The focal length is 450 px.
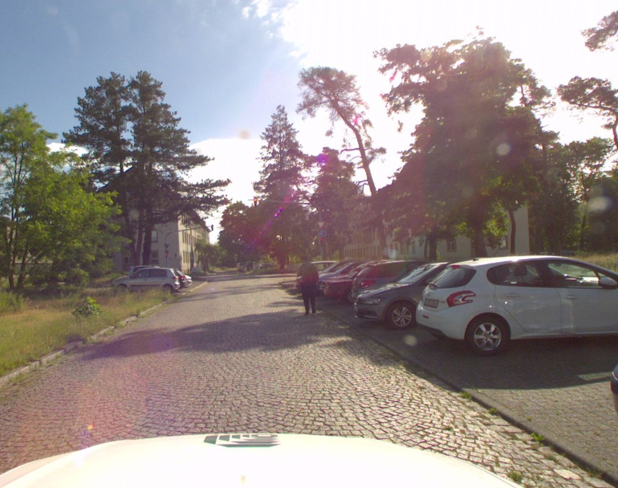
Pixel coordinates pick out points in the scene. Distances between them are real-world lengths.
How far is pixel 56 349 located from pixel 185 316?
5433 mm

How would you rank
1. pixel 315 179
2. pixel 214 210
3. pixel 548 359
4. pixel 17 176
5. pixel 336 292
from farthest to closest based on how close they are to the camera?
1. pixel 315 179
2. pixel 214 210
3. pixel 17 176
4. pixel 336 292
5. pixel 548 359

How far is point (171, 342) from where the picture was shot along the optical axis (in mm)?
8539

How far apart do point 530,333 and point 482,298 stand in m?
0.89

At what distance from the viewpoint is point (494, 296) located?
297 inches

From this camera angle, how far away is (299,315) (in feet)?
42.9

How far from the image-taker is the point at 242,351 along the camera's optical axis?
7.55 metres

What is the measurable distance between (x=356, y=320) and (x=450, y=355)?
171 inches

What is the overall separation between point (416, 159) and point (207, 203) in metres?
23.0

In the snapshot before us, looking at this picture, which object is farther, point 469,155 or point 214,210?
point 214,210

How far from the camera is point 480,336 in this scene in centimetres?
745

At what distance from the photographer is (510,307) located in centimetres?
757

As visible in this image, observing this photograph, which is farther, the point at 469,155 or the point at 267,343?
the point at 469,155

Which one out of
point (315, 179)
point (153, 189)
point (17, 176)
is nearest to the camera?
point (17, 176)

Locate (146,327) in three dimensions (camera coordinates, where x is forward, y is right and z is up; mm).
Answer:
(11157, -4244, -2142)

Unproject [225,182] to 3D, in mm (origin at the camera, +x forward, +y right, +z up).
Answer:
(44630, -8601, 6034)

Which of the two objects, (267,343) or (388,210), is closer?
(267,343)

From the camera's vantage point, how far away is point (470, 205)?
25486 mm

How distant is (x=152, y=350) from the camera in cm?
780

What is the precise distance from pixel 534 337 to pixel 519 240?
7754 cm

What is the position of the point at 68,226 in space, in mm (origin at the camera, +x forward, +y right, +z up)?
(21209, -12170, 881)

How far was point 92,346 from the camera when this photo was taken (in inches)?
337

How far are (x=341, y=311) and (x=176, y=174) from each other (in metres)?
38.3
